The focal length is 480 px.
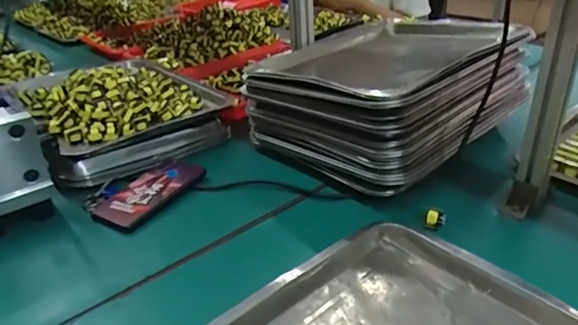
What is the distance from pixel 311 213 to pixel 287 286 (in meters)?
0.17

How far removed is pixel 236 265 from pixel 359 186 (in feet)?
0.63

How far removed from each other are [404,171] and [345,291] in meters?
0.18

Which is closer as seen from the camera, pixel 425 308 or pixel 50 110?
pixel 425 308

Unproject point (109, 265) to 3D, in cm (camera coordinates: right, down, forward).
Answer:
(-20.8, 12.0, 55.4)

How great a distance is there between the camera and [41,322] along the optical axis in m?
0.46

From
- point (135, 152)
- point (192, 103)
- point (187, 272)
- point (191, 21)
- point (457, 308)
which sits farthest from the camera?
point (191, 21)

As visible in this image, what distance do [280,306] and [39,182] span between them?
358mm

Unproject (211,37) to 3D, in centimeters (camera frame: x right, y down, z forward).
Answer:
(-19.6, -31.6, 120.8)

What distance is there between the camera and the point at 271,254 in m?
0.58

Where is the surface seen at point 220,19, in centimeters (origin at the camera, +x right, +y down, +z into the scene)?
(-17.5, -36.6, 122.6)

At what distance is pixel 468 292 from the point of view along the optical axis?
1.604ft

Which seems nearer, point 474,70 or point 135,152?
point 474,70

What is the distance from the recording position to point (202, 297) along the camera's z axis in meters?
0.52

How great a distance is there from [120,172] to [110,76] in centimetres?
21.5

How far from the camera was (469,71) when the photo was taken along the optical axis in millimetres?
630

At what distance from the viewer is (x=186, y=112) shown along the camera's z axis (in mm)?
804

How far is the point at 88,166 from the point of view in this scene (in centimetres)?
70.0

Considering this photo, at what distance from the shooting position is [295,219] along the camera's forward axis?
24.13 inches

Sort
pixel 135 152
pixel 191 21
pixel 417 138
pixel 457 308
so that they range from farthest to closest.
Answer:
pixel 191 21, pixel 135 152, pixel 417 138, pixel 457 308

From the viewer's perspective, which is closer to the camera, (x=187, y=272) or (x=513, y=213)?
(x=187, y=272)

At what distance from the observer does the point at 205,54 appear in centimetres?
118.2

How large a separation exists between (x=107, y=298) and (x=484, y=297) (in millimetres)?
382
